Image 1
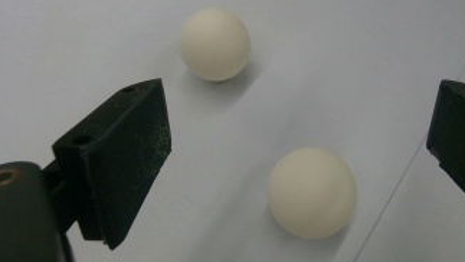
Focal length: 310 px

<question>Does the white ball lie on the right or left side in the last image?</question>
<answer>right</answer>
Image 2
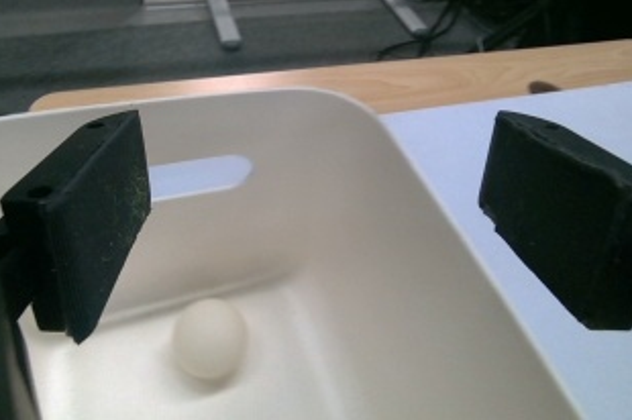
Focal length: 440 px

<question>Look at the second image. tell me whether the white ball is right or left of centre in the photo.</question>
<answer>left</answer>
